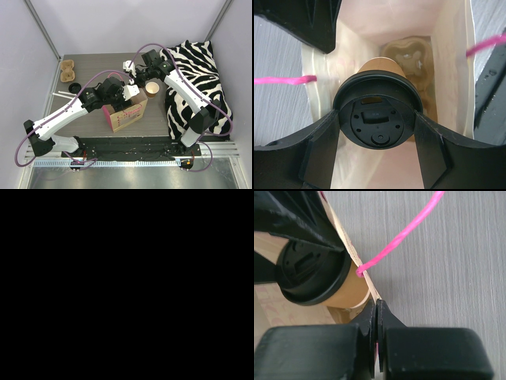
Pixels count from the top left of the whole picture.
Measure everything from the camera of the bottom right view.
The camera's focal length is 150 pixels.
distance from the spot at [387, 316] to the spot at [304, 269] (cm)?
10.0
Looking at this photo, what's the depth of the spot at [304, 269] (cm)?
15.0
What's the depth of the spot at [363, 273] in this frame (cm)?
13.1
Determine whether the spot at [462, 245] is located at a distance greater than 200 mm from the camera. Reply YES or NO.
YES
